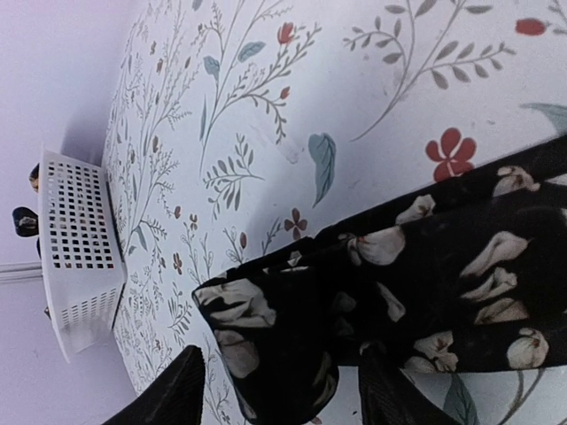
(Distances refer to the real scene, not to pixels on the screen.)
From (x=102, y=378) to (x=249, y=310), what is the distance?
1.953ft

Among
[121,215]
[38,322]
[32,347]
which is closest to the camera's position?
[121,215]

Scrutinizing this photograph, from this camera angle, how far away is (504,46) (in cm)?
6.1

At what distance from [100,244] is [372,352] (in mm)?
350

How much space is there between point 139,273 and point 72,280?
0.267ft

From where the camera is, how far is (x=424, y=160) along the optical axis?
84 millimetres

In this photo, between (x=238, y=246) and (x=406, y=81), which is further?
(x=238, y=246)

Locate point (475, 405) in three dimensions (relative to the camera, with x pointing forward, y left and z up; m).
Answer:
(0.069, -0.063, -0.064)

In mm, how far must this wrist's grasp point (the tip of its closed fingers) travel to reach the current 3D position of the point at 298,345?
19

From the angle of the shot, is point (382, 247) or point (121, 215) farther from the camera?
point (121, 215)

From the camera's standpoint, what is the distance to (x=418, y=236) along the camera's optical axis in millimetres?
73

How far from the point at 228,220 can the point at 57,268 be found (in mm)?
242

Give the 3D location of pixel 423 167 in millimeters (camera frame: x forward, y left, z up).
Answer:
(85, -44, 12)

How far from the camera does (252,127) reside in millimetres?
145

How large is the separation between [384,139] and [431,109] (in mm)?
19

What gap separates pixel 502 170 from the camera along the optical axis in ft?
0.214

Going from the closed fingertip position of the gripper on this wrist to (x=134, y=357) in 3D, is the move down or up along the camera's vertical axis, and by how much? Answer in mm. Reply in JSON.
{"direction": "down", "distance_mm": 173}

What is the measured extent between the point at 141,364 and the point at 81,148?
0.366 meters

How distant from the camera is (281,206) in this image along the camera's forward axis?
132 mm

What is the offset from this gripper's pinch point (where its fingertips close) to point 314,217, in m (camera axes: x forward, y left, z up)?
(0.025, -0.013, 0.048)

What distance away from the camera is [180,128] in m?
0.206

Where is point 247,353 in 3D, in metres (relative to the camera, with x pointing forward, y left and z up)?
(0.073, 0.009, -0.038)

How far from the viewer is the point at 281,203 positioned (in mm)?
132

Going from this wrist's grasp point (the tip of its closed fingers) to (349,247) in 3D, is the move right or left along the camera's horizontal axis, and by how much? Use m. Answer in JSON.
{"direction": "right", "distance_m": 0.020}

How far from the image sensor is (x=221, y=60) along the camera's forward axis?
163 mm

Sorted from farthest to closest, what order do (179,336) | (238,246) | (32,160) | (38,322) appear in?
(38,322), (32,160), (179,336), (238,246)

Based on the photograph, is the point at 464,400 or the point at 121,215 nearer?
the point at 464,400
